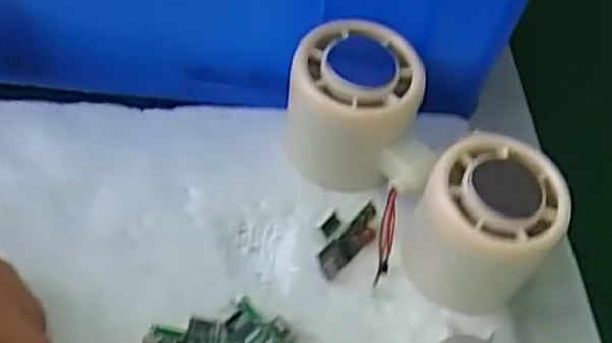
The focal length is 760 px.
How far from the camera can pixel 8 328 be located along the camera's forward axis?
256 millimetres

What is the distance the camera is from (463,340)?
30.6 cm

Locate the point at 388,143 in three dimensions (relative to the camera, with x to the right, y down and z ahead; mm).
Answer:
(35, -12, 322)

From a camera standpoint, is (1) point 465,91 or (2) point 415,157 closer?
(2) point 415,157

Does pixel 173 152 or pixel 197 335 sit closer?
pixel 197 335

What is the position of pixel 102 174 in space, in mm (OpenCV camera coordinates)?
(-87, 2, 334)

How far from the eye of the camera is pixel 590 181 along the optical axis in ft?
4.883

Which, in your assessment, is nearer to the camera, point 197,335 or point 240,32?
point 197,335

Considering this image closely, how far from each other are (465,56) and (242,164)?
120 millimetres

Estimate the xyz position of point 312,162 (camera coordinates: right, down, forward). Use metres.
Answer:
(0.003, -0.004, 0.341)

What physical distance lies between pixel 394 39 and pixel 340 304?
114mm

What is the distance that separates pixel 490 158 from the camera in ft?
0.968

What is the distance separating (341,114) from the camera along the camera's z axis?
1.009ft

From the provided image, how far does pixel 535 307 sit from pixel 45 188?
0.716ft

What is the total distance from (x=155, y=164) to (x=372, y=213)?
98 millimetres

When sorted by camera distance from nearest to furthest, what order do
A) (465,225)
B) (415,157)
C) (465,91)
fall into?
(465,225) < (415,157) < (465,91)

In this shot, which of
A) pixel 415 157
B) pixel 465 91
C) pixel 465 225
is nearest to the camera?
pixel 465 225

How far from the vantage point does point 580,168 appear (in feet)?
4.966

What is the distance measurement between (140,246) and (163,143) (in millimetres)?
54

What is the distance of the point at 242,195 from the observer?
33.6 centimetres

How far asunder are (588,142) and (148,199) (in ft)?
4.216

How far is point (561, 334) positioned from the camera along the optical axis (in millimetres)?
329

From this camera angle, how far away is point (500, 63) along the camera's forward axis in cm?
37.5
